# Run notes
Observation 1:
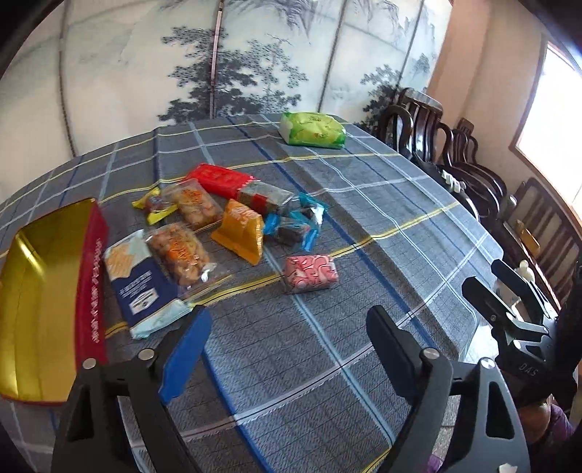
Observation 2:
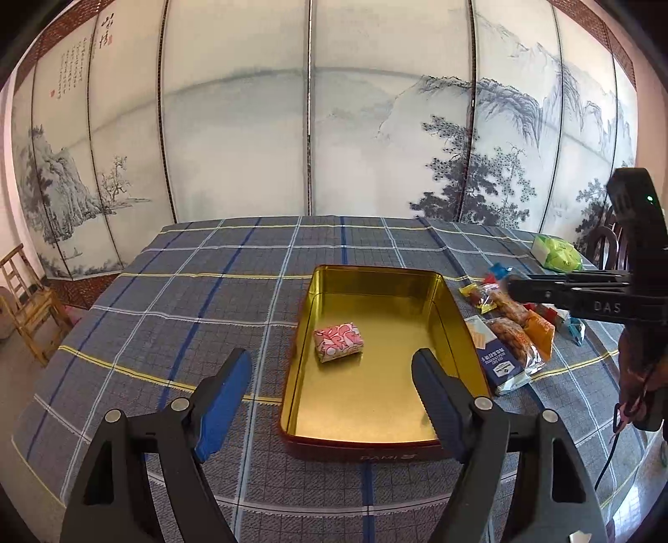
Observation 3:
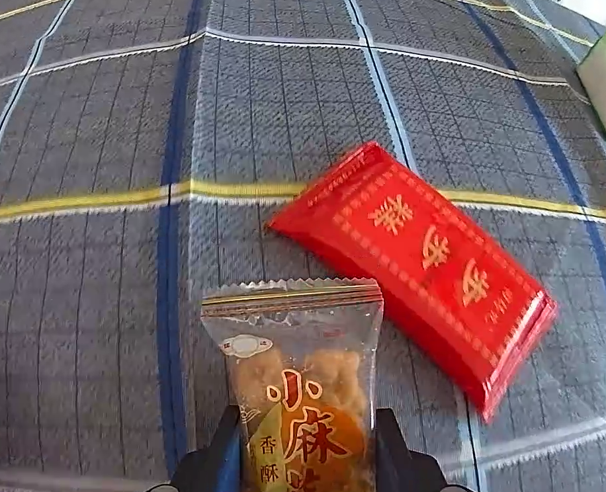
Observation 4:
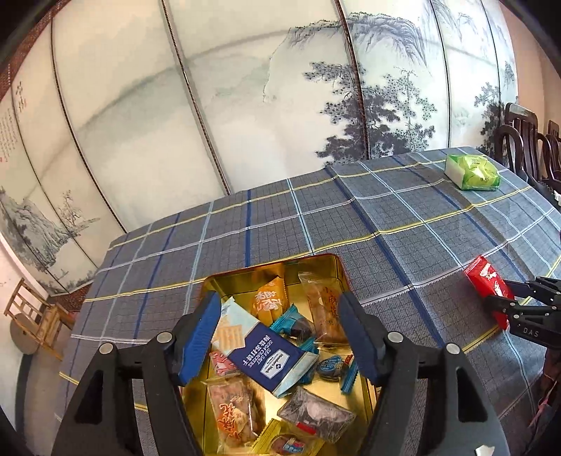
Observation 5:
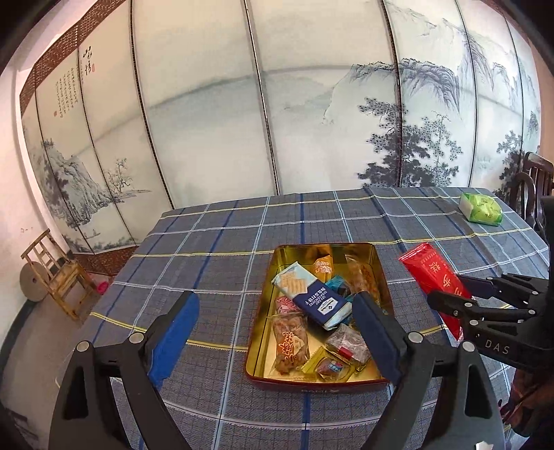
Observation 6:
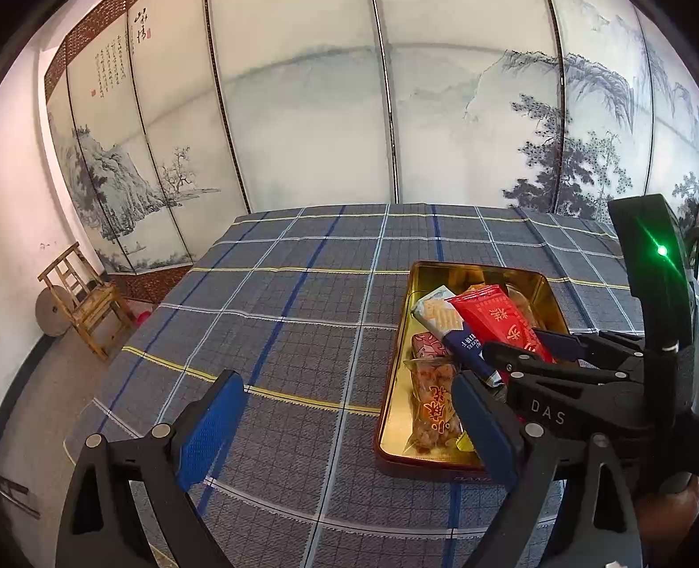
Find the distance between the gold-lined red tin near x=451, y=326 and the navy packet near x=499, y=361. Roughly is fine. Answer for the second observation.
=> Roughly 8 cm.
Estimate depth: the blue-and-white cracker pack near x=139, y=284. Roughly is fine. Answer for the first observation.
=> That's 18 cm.
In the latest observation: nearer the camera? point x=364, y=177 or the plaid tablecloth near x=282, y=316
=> The plaid tablecloth near x=282, y=316, by the look of it.
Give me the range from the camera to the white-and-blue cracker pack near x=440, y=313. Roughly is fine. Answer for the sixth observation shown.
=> The white-and-blue cracker pack near x=440, y=313 sits about 26 cm away.
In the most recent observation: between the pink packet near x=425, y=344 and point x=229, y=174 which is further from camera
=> Point x=229, y=174 is further away.
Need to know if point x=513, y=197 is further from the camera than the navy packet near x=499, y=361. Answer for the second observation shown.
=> yes
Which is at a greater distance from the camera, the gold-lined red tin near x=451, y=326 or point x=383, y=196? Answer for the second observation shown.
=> The more distant is point x=383, y=196.
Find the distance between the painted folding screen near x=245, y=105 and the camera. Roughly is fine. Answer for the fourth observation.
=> Estimated at 54 cm.
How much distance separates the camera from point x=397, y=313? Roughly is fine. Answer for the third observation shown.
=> That's 14 cm.
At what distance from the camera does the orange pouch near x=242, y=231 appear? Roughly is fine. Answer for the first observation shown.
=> Estimated at 23 cm.
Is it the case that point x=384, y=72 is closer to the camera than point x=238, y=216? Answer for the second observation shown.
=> yes
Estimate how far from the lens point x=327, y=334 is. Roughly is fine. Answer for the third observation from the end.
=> The camera is 20 cm from point x=327, y=334.
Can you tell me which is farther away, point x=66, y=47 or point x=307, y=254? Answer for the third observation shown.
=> That would be point x=66, y=47.
